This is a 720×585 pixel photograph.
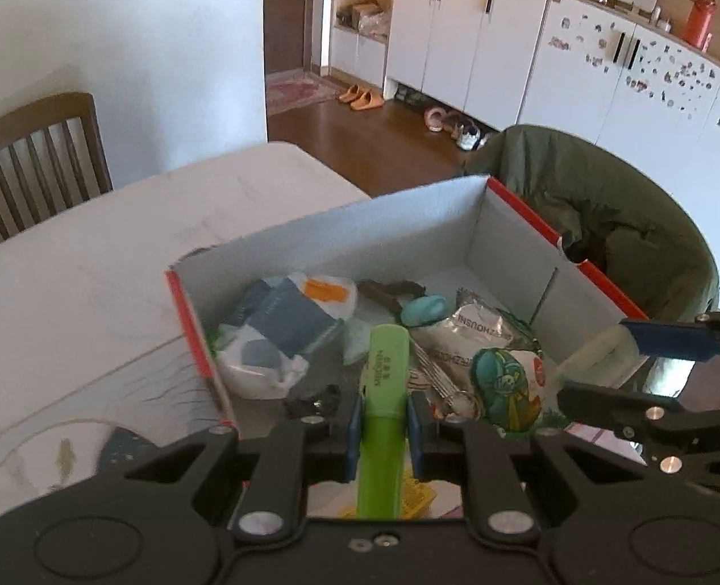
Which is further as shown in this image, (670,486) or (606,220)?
(606,220)

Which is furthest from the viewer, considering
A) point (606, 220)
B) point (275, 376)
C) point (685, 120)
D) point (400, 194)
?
point (685, 120)

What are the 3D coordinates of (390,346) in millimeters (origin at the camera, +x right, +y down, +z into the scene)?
(12, 22, 168)

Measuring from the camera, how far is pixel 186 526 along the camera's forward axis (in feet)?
0.183

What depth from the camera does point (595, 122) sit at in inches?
58.90

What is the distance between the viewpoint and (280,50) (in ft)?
8.803

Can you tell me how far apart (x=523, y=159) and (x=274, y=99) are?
2.247 metres

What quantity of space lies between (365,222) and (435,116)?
222.5 cm

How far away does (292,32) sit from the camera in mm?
2638

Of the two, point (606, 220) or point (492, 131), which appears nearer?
point (606, 220)

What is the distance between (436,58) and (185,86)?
1505mm

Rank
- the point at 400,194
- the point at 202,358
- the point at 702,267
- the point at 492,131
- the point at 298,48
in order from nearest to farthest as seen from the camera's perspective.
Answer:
the point at 202,358 < the point at 400,194 < the point at 702,267 < the point at 492,131 < the point at 298,48

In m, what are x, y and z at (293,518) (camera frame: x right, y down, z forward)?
(-0.011, 0.036, 0.061)

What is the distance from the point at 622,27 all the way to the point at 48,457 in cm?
196.6

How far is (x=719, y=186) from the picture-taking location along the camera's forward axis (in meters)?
1.140

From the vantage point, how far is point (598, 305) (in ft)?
0.933

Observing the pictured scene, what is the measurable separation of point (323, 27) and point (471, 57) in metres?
1.279

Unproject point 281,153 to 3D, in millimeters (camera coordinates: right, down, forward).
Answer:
(-112, -195, 566)

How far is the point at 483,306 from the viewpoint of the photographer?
33.6 cm

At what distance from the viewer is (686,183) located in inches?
49.69

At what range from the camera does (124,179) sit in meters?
1.112

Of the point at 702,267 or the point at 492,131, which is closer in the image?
the point at 702,267

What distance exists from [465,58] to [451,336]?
205.2cm
